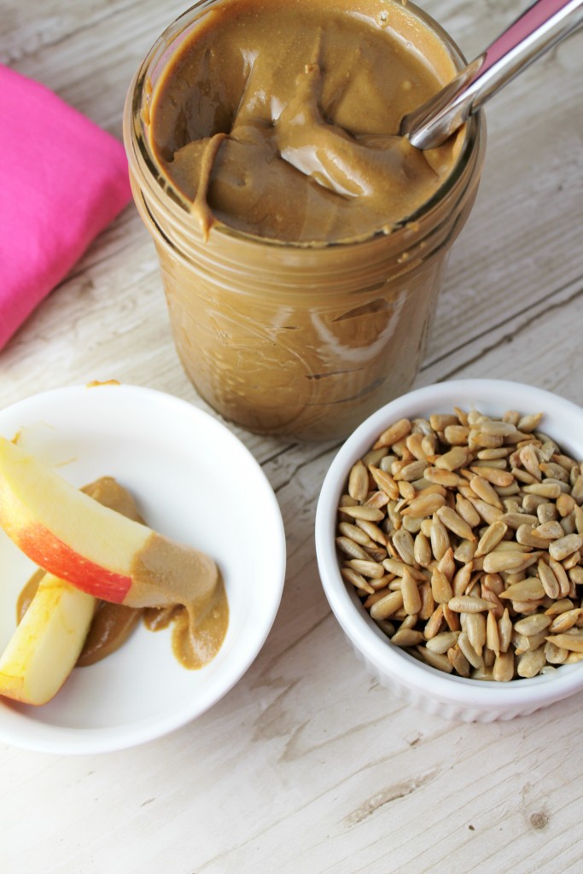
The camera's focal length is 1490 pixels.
The span of the sunflower seed near (508, 561) along its longest direction is 1.1 cm.
In this image, the depth of the sunflower seed near (508, 561) is roughly 32.6 cm.
